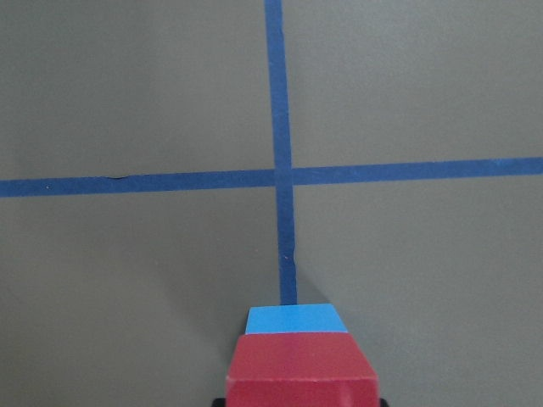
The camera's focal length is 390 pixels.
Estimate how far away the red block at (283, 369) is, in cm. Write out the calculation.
Physical size ≈ 5.4 cm
Endpoints: (229, 369), (372, 369)
Size in pixels = 372 − 229 = 143 px
Depth = focal length × physical size / size in pixels = 390 × 5.4 / 143 = 14.7 cm
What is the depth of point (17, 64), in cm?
22.8
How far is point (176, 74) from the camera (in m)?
0.227
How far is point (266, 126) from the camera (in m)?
0.228
